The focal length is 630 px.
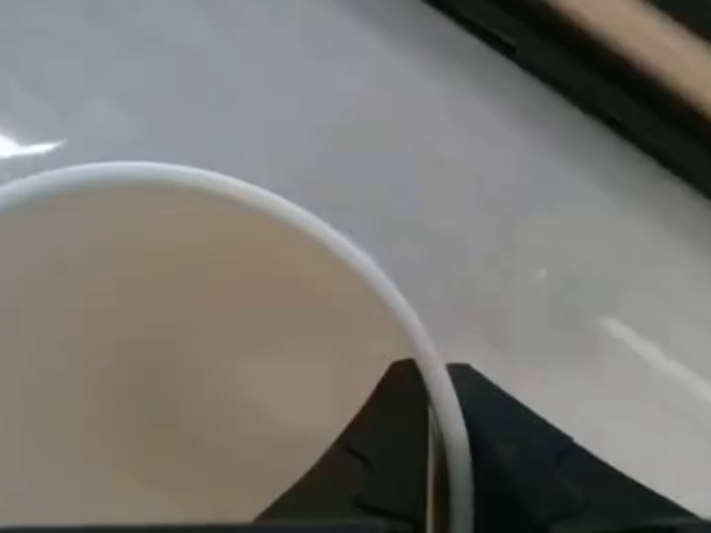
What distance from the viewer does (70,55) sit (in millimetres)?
261

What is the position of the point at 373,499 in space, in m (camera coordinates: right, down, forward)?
(0.002, 0.023, 0.060)

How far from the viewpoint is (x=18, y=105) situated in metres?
0.261

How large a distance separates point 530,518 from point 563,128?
0.664ft

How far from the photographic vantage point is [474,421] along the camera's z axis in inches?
3.20

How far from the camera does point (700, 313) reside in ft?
0.758

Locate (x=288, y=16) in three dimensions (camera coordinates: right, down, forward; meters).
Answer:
(-0.026, -0.100, 0.256)

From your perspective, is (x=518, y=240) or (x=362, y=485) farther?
(x=518, y=240)

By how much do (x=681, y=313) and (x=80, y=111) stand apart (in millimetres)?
249

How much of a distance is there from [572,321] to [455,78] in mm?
105

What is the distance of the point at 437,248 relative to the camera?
0.242 metres

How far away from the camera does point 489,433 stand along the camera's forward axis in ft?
0.252

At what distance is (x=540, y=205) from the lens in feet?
0.782

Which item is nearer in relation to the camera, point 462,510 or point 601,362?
point 462,510

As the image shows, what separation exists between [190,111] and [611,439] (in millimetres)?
209

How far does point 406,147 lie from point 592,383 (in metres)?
0.116

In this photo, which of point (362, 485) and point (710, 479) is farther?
point (710, 479)

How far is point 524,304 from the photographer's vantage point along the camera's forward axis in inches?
9.39

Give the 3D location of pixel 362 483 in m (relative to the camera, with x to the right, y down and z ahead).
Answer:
(0.001, 0.022, 0.063)

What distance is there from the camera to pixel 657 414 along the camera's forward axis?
0.763 feet

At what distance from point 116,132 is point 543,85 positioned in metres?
0.169
